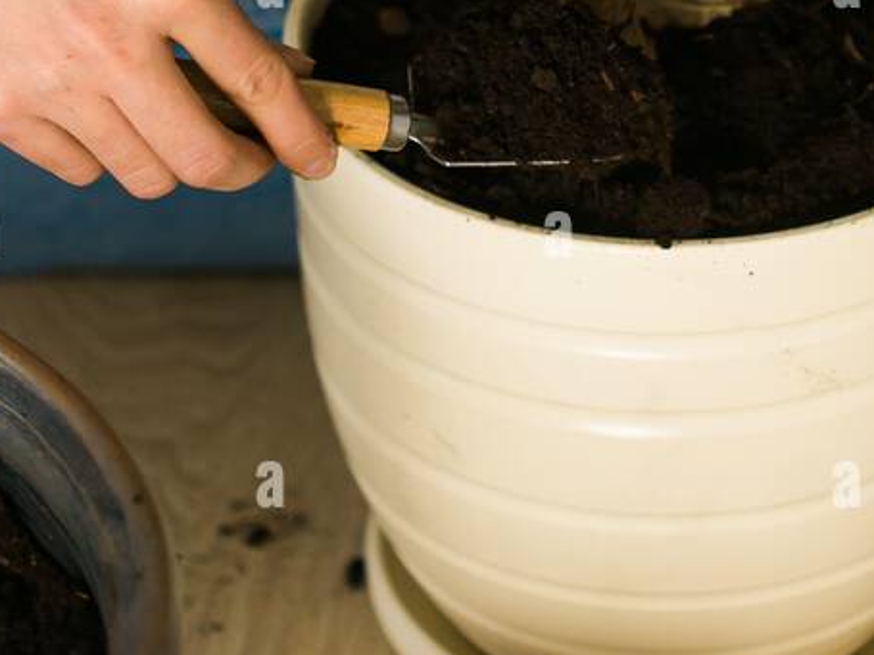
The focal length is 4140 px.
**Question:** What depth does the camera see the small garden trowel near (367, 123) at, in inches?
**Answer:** 46.9in.

